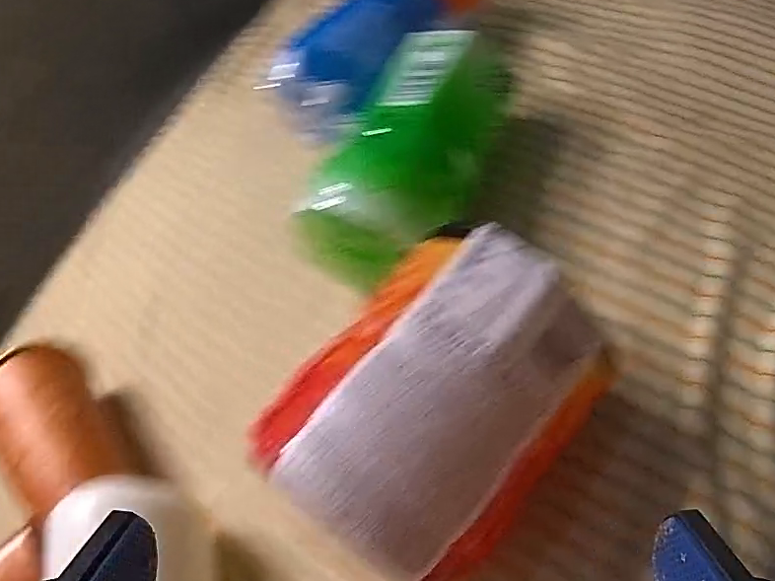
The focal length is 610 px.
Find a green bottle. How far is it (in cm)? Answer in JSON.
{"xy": [403, 177], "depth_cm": 22.4}
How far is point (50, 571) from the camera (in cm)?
19.0
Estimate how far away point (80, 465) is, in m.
0.22
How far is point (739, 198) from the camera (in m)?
0.24
